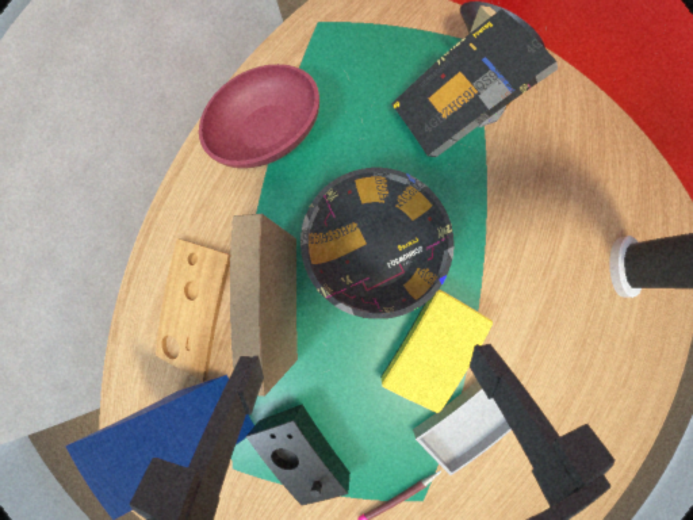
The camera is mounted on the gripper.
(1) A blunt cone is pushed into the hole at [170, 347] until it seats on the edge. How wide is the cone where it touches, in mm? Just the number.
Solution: 30
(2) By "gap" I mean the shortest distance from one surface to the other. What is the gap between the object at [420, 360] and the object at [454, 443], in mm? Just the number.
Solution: 13
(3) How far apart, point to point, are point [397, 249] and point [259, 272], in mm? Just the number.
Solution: 139
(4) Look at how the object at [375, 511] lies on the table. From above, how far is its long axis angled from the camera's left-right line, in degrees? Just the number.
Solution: 44
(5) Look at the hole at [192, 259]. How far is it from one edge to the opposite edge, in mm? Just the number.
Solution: 15
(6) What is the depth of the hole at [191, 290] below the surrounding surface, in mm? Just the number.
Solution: 8
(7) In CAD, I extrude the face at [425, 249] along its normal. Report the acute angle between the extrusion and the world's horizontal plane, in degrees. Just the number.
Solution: 37
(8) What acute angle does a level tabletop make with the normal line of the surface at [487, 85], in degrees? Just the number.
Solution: 43
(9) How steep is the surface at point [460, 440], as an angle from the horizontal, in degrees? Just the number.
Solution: 0
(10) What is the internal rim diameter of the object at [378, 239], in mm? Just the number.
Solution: 117
